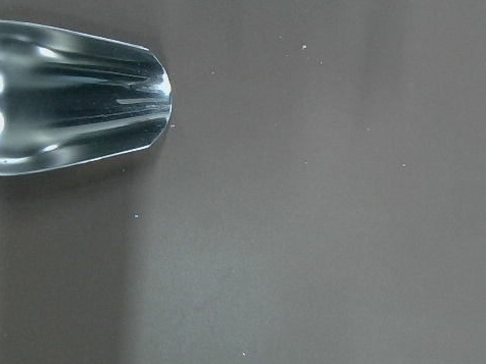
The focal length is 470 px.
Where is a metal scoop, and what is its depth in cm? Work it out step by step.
Pixel: (58, 98)
Opposite edges: (67, 31), (67, 165)
Size in the image = 165 - 31 = 134 px
Actual size ≈ 9.1 cm
Distance from the camera = focal length · actual size / size in the image = 470 · 9.1 / 134 = 31.9 cm
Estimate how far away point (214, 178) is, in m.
0.36
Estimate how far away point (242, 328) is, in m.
0.37
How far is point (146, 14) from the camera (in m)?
0.34
